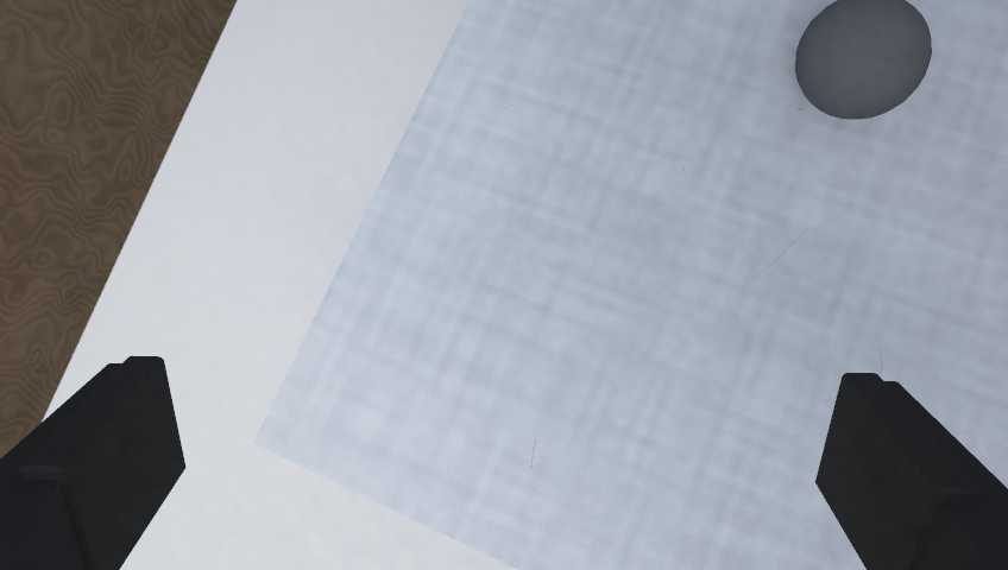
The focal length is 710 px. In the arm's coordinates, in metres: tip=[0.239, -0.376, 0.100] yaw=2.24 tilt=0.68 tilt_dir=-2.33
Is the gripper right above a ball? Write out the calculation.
Ball: at (863, 57)
Going straight down, the gripper lands at: (545, 444)
Offset right in the picture ≈ 0.091 m
Offset up in the picture ≈ 0.107 m
Picture right, in the arm's axes = (cos(yaw), sin(yaw)) = (cos(2.24), sin(2.24)) = (-0.620, 0.784)
Picture up, in the arm's axes = (-sin(yaw), cos(yaw)) = (-0.784, -0.620)
Move = offset right × picture right + offset up × picture up = 0.091 × (-0.620, 0.784) + 0.107 × (-0.784, -0.620) = (-0.140, 0.005) m
New position = tip + move = (0.239, -0.376) + (-0.140, 0.005) = (0.099, -0.371) m
Length of the move = √((-0.140)² + 0.005²) = 0.140 m
Lined up (within 0.02 m)? 0.140 ≥ 0.02, so no
